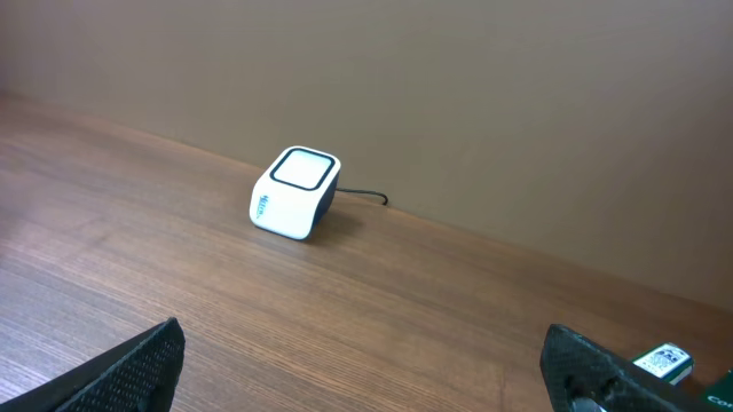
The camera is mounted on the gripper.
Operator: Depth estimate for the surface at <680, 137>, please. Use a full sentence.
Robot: The camera depth at the surface at <680, 137> is 49.5 cm.
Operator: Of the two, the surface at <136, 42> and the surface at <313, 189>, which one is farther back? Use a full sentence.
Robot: Measured from the camera, the farther of the surface at <136, 42> and the surface at <313, 189> is the surface at <136, 42>.
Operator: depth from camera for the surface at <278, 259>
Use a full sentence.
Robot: Seen from the camera, the surface at <278, 259> lies at a depth of 44.4 cm.
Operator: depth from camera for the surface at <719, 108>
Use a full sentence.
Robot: The surface at <719, 108> sits 47.3 cm from the camera.
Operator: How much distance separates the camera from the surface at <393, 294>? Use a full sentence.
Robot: Seen from the camera, the surface at <393, 294> lies at a depth of 42.9 cm.
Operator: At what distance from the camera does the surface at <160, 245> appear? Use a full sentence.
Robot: In this image, the depth of the surface at <160, 245> is roughly 42.3 cm.
